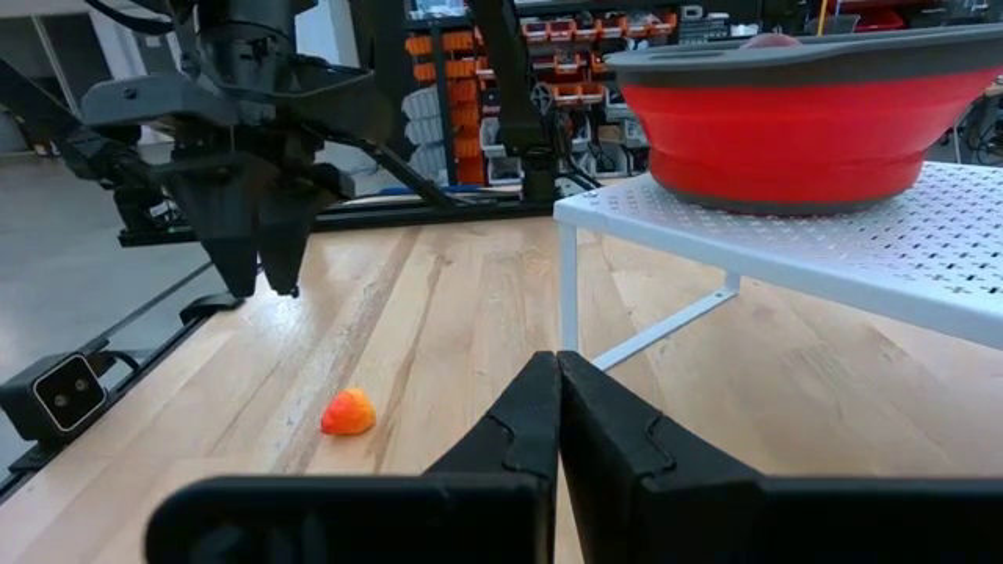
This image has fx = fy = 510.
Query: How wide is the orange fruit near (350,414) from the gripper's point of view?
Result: I'd estimate 0.031 m.
